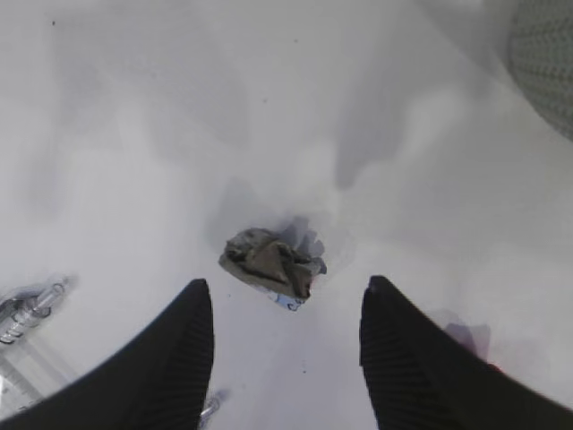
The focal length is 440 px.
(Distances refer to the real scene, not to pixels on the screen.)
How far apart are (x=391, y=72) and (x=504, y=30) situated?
0.041m

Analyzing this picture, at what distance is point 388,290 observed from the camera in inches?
4.20

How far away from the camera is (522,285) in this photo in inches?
7.12

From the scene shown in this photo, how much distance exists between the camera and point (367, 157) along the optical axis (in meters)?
0.167

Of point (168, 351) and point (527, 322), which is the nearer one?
point (168, 351)

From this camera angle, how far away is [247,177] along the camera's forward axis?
0.555ft

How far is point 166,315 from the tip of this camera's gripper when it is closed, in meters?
0.036

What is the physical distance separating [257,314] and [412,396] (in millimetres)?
111

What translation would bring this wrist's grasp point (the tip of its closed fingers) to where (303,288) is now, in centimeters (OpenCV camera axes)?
(0.6, 0.7, 3.6)

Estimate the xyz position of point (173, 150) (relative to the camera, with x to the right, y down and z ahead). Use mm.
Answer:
(-44, -18, 166)

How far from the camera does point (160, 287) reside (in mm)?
180

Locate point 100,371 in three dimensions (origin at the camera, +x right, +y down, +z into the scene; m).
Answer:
(-0.032, 0.030, 0.077)

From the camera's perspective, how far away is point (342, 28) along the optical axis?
156mm

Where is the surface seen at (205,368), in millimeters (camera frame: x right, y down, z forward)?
(-20, 42, 109)

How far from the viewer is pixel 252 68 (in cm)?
15.9

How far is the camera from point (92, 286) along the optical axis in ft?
0.592

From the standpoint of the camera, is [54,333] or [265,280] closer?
[265,280]

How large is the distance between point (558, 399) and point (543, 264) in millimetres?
66

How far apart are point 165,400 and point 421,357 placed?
4.6cm

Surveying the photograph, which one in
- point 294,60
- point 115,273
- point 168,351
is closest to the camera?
point 168,351

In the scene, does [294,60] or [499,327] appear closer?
[294,60]

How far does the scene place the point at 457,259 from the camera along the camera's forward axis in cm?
17.8

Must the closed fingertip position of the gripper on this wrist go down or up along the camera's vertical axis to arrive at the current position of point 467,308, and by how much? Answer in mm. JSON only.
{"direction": "down", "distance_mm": 21}

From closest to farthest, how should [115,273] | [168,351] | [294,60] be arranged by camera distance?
1. [168,351]
2. [294,60]
3. [115,273]

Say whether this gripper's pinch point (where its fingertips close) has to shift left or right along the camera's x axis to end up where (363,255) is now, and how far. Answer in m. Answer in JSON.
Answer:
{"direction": "right", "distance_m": 0.032}

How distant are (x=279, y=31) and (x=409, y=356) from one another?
0.389 ft

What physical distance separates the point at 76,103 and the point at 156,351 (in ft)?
0.377
